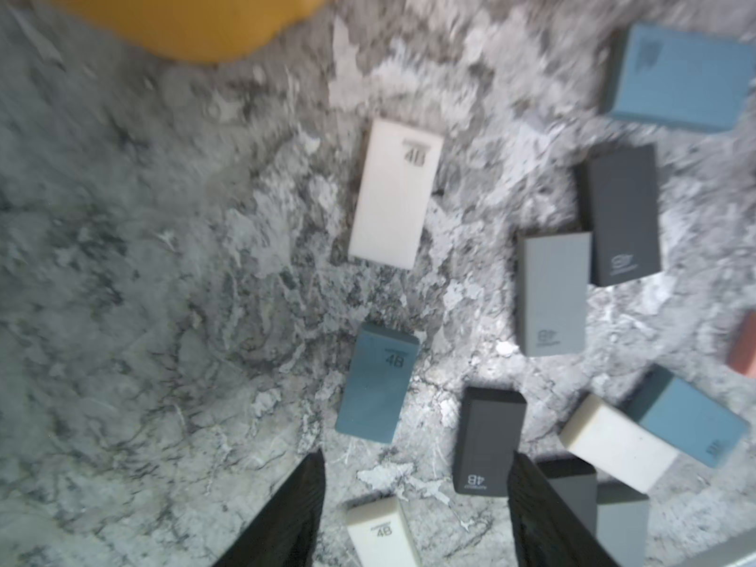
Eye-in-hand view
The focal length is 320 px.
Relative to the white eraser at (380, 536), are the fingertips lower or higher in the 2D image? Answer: higher
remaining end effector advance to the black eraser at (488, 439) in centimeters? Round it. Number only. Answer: 3
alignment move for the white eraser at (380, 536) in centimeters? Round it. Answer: 1 left / 7 down
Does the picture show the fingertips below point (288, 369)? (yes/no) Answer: yes
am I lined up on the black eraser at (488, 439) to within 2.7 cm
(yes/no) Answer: no
